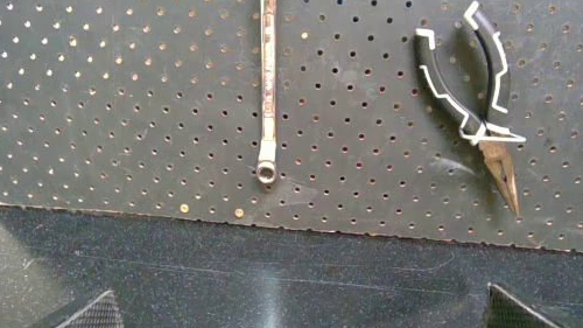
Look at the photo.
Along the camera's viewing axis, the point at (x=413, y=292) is 11 in out.
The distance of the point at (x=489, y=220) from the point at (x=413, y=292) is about 4 in.
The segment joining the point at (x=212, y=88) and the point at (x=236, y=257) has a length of 6 in.
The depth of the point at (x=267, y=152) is 13 in.
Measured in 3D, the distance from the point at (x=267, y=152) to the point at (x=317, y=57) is 3 in.
